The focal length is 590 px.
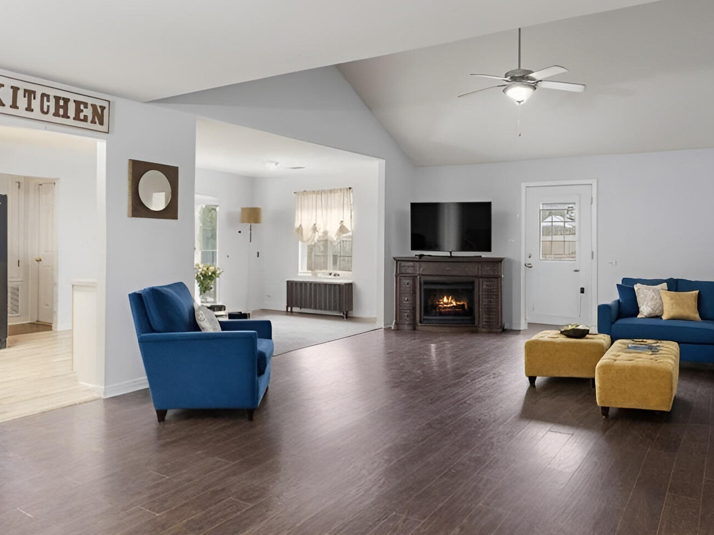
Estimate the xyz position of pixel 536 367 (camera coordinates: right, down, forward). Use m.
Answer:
(1.56, 0.86, 5.00)

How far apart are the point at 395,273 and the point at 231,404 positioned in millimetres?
4720

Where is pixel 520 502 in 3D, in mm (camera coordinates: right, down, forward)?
(777, 1114, 2754)

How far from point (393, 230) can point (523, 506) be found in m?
6.15

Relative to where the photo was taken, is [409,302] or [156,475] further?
[409,302]

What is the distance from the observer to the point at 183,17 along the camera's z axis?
125 inches

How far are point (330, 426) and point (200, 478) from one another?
3.40ft

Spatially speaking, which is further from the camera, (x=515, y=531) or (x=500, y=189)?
(x=500, y=189)

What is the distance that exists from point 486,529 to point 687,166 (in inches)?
252

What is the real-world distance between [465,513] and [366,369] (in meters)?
3.09

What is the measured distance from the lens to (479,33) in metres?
3.29

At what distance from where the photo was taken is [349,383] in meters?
5.15

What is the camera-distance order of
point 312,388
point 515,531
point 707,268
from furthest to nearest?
point 707,268, point 312,388, point 515,531

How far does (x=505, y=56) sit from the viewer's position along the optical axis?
630 centimetres

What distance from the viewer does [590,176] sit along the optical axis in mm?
7814

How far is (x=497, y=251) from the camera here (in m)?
8.58

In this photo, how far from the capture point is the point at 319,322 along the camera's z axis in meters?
9.09

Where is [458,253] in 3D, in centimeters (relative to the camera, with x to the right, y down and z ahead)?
(153, -21, 869)

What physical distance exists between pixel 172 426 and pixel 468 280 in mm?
5108

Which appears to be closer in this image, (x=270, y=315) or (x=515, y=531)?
(x=515, y=531)

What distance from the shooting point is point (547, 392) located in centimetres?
481

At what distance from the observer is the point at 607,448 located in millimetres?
3440

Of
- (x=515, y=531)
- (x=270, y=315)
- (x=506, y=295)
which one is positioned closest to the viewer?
(x=515, y=531)
